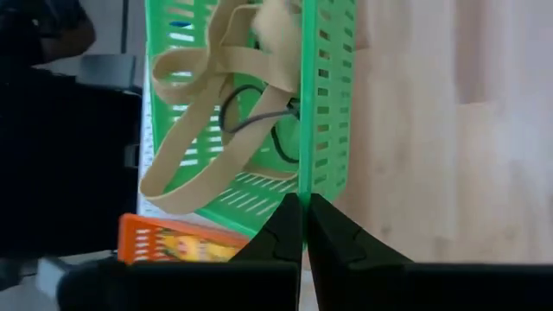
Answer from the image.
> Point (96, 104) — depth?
81.1 centimeters
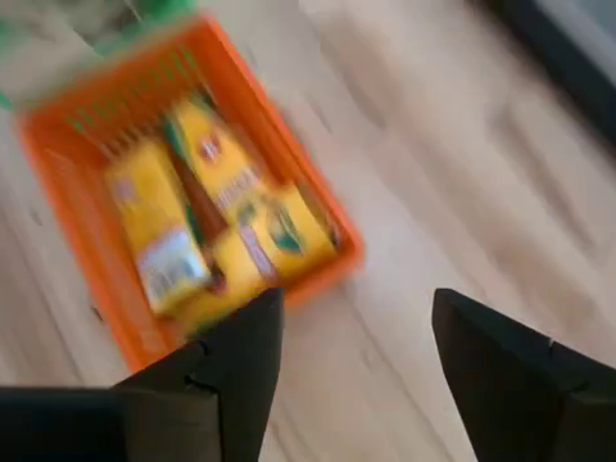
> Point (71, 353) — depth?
24.1 centimeters
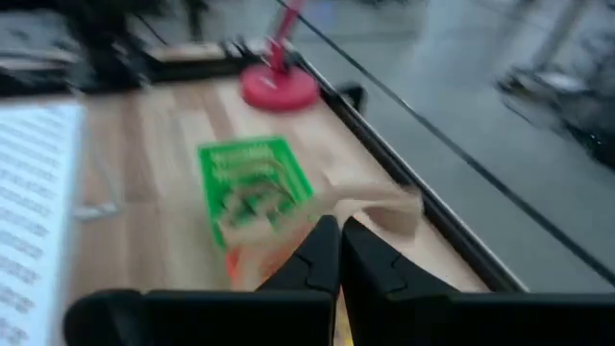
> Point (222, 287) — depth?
31.7 centimeters
